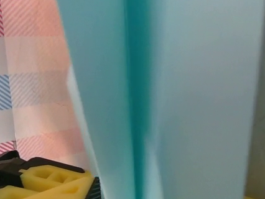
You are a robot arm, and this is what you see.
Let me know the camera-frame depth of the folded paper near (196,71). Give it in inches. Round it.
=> 3 in
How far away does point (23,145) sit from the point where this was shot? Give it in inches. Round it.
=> 19 in
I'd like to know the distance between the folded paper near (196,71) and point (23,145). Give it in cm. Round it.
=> 49 cm
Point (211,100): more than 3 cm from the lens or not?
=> yes
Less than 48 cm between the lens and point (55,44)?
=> yes
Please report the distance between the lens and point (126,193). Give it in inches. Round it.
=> 4 in
